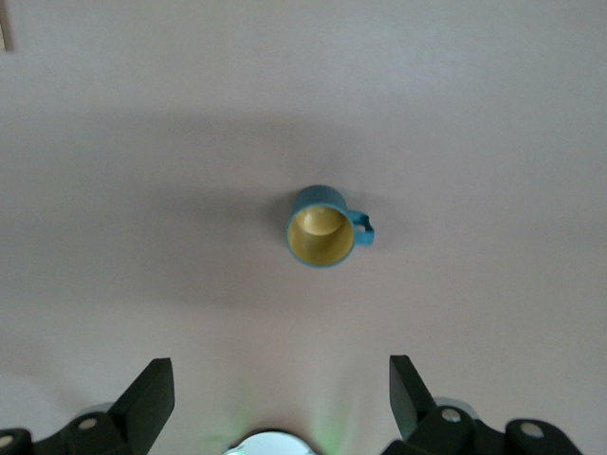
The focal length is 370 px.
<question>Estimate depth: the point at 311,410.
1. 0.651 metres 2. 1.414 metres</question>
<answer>1</answer>
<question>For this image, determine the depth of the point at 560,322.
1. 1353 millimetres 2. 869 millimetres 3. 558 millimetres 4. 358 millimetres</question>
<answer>3</answer>
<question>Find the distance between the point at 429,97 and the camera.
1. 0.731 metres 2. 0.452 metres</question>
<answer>2</answer>
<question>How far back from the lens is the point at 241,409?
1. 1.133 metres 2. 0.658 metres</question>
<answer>2</answer>
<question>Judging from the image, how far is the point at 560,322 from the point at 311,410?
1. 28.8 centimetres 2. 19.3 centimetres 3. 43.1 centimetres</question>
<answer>3</answer>
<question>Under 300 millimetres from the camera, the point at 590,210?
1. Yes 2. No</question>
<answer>2</answer>
